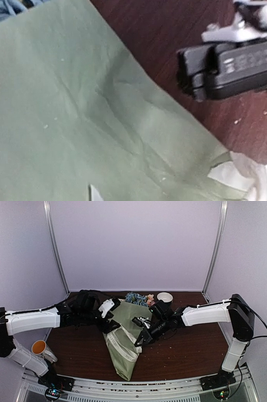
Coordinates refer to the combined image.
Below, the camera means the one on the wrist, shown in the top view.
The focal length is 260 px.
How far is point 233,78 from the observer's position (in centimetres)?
11.1

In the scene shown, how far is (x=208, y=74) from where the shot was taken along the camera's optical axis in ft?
0.38

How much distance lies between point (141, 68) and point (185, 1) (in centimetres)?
15.9

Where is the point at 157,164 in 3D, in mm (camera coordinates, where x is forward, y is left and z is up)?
(247, -24, -61)

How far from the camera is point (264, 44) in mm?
112

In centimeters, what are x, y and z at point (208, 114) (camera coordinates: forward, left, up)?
(29.6, -8.7, -1.6)

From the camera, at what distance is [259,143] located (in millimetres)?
279

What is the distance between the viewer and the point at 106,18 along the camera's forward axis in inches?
14.61

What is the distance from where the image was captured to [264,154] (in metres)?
0.27

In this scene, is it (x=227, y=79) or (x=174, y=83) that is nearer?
(x=227, y=79)

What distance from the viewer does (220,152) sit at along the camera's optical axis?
0.838 ft

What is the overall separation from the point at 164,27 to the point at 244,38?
26.3cm

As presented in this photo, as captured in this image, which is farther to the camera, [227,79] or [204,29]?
[204,29]

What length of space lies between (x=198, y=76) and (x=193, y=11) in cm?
29.5

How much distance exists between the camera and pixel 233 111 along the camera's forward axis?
298 mm

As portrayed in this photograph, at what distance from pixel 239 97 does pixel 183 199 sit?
0.488 feet
